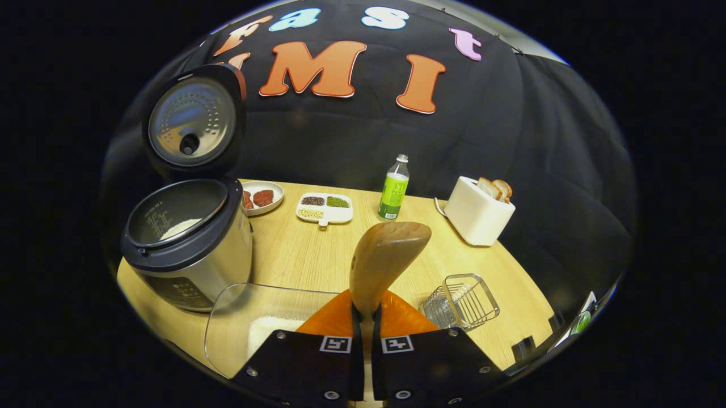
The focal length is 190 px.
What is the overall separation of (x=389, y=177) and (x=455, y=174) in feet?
1.454

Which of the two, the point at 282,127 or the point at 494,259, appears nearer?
the point at 494,259

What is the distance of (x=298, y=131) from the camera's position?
1.930 ft

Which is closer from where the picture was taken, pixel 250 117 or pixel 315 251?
pixel 315 251

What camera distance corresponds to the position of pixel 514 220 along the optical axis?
0.656 meters

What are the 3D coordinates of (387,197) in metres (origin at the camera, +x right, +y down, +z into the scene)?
(0.063, -0.033, 0.487)

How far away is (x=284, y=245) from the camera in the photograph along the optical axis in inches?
14.37

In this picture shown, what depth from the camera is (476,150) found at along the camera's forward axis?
2.195 feet

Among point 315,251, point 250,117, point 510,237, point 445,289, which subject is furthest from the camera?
point 510,237

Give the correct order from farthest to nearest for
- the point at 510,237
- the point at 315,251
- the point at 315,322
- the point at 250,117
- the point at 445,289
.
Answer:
the point at 510,237, the point at 250,117, the point at 315,251, the point at 445,289, the point at 315,322

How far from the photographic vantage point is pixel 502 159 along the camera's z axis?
68.8cm

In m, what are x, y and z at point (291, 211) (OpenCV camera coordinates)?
(-0.213, 0.009, 0.498)

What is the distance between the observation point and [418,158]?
68.8 cm

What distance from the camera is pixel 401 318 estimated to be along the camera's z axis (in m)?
0.091

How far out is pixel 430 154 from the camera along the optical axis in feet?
2.227

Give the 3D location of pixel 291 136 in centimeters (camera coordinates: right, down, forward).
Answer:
(-27.6, -30.5, 59.6)

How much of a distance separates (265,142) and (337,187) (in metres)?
0.366

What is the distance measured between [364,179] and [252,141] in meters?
0.500

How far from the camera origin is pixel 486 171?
72.5cm

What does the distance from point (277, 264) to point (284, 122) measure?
0.563m

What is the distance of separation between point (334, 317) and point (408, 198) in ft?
2.201

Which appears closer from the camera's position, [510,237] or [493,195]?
[493,195]

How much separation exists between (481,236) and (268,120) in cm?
84.8
